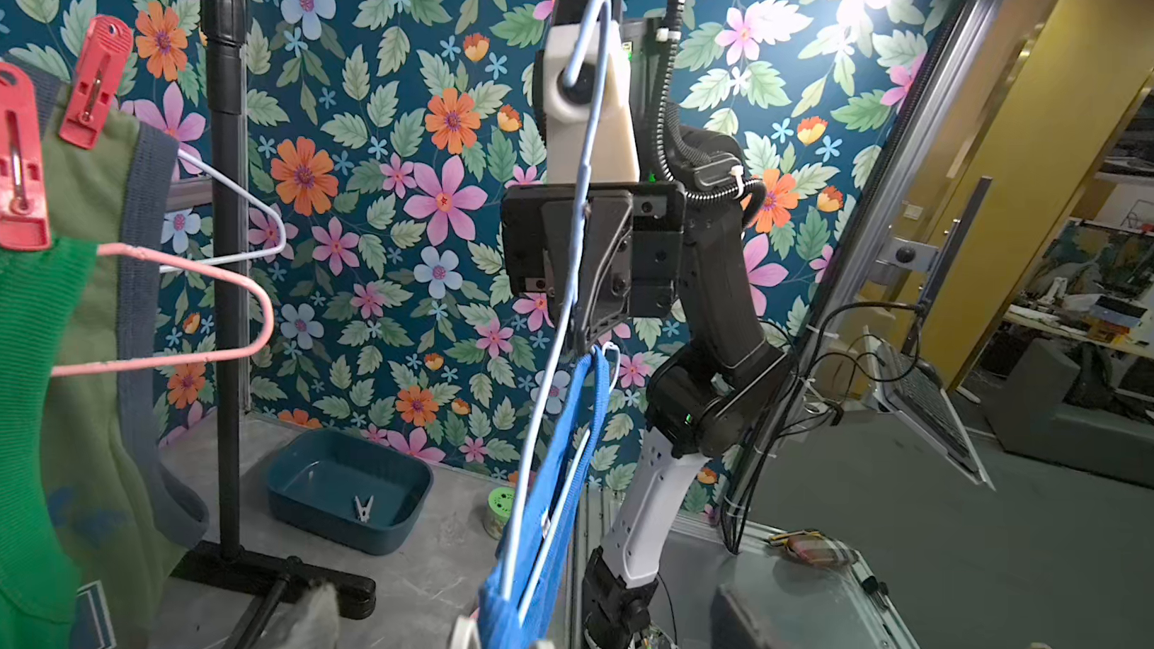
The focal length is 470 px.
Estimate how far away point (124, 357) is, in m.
0.257
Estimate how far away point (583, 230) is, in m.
0.236
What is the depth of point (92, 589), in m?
0.302
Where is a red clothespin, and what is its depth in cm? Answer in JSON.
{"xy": [108, 43], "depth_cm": 21.4}
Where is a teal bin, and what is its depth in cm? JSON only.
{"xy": [330, 468], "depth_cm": 84.9}
